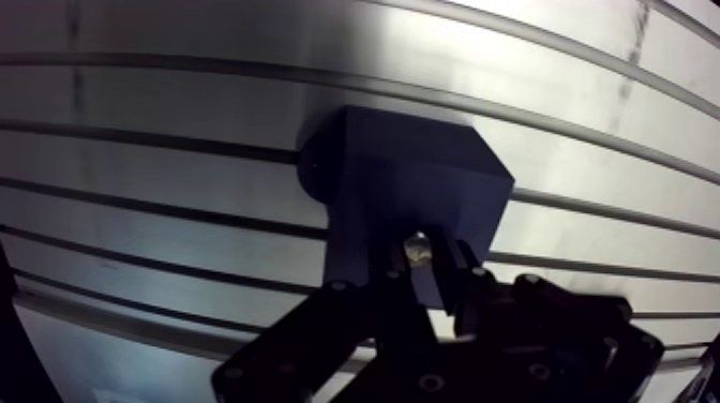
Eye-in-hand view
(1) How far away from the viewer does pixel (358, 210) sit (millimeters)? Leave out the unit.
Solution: 176
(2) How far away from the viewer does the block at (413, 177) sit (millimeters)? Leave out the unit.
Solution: 169
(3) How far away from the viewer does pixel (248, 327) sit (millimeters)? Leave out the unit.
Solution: 314
